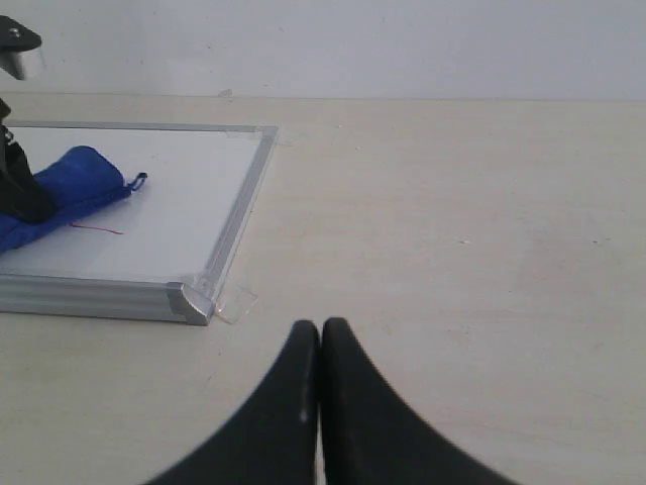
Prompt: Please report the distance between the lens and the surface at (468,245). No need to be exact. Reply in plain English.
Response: The camera is 0.40 m from the surface at (468,245).

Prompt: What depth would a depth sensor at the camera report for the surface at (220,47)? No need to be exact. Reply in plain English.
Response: Roughly 0.64 m from the viewpoint.

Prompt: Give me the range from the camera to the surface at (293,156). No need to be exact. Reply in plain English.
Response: Its depth is about 0.53 m.

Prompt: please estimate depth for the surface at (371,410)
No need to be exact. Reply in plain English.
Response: The camera is 0.08 m from the surface at (371,410).

